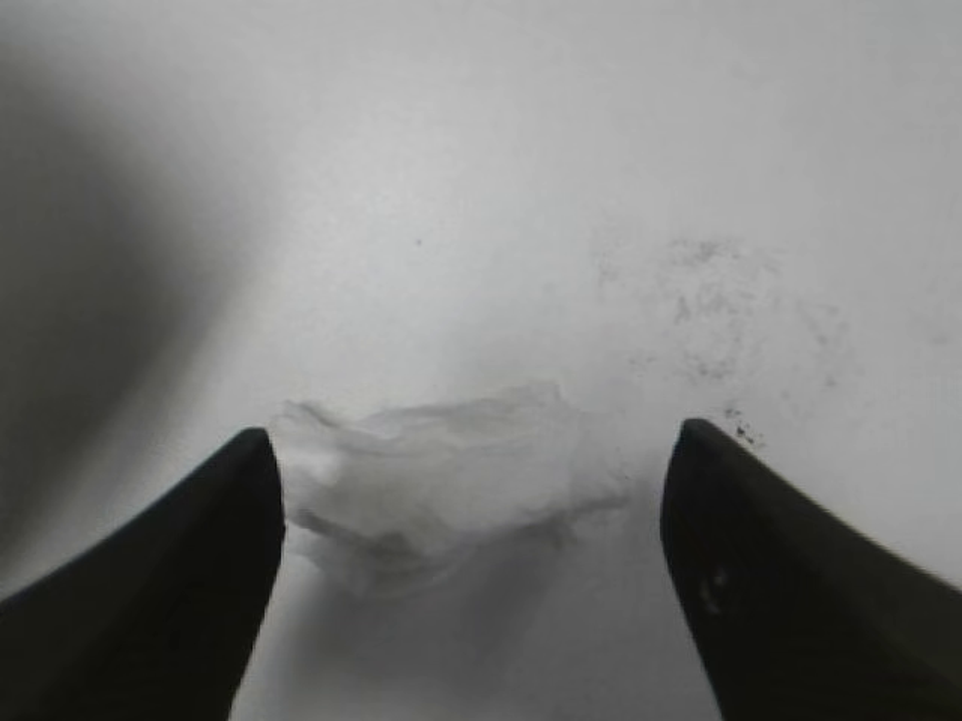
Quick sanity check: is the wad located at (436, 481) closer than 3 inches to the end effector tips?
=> Yes.
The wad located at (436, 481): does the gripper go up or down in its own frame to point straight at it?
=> Down.
